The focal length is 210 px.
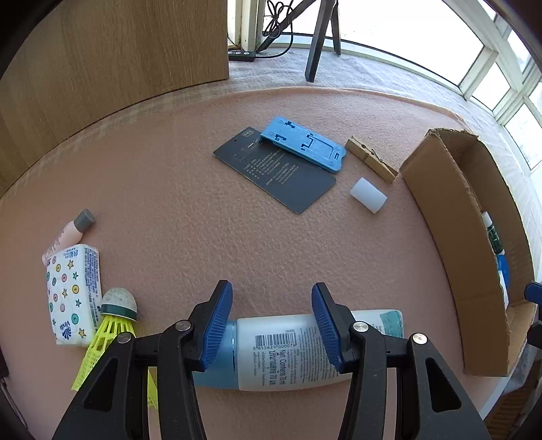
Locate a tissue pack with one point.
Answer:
[73,291]

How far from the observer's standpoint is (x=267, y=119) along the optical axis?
192 mm

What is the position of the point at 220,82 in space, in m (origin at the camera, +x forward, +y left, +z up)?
(0.219, 0.069, 0.197)

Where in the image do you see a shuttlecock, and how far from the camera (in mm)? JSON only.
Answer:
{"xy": [108, 332], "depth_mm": 85}

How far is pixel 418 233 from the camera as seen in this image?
162 millimetres

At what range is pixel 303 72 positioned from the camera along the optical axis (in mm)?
248

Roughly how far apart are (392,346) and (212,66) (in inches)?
12.51

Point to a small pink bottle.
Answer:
[68, 234]

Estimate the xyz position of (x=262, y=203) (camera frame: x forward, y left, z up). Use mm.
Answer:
(156, 8, 20)

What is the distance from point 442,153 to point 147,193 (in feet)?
0.818

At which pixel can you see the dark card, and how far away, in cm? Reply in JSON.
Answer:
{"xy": [274, 173], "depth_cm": 16.6}

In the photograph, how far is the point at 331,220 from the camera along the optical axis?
15.6cm

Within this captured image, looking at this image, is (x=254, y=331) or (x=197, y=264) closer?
(x=254, y=331)

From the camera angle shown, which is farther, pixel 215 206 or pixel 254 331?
pixel 215 206

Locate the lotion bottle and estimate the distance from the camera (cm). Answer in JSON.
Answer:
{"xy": [281, 349], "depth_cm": 9.5}

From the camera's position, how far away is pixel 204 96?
0.674 ft

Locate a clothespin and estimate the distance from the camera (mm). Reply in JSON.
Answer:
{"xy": [371, 158], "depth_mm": 174}

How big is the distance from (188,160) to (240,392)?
0.185m

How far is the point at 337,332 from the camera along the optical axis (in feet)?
0.249

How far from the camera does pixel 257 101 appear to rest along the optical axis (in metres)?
0.202

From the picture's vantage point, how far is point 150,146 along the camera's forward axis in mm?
169

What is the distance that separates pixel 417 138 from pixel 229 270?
289 millimetres

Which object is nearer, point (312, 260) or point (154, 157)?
point (312, 260)
